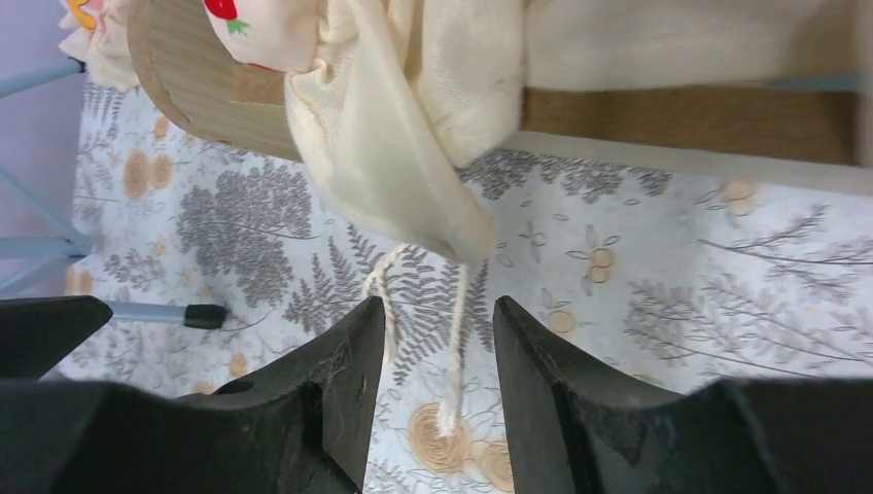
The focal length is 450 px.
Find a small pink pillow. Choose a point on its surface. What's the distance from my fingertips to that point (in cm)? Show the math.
Where the fingertips would meet: at (438, 306), depth ≈ 14.9 cm
Small pink pillow: at (265, 28), depth ≈ 10.0 cm
Forward = object depth - fingertip depth = 10.0 - 14.9 = -4.9 cm
Right of the fingertips ≈ -3.9 cm
Down from the fingertips ≈ -6.9 cm
Total distance = √(forward² + right² + down²) = √((-4.9)² + (-3.9)² + (-6.9)²) = 9.3 cm
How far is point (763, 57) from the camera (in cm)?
7.9
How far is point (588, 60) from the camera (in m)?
0.091
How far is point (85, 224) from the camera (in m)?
0.452
